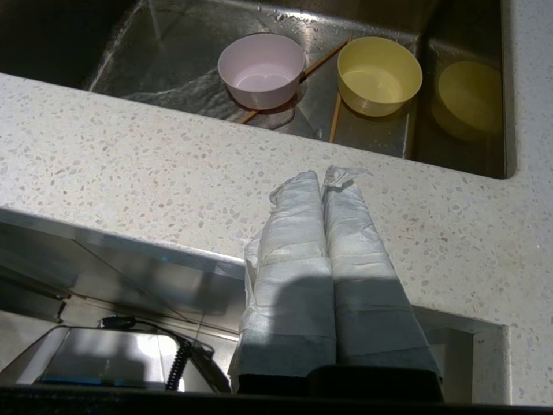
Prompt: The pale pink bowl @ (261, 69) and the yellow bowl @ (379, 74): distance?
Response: About 17.6 centimetres, straight-line.

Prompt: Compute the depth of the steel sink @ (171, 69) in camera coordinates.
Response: Its depth is about 56.1 centimetres.

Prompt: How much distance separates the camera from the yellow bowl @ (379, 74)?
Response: Its depth is about 55.2 centimetres.

